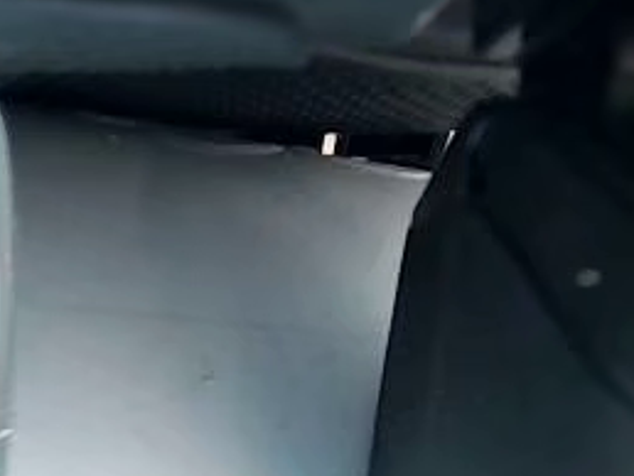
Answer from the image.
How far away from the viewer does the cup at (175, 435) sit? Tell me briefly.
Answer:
7.0 centimeters from the camera.
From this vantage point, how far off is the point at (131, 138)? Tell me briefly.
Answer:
Roughly 8.2 centimeters.
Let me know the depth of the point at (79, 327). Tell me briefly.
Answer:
Roughly 7.0 centimeters from the viewpoint.
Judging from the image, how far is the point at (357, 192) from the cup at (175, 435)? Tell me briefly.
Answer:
I'd say 3.5 centimeters.
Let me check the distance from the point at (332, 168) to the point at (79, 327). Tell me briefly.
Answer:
Just about 3.5 centimeters.
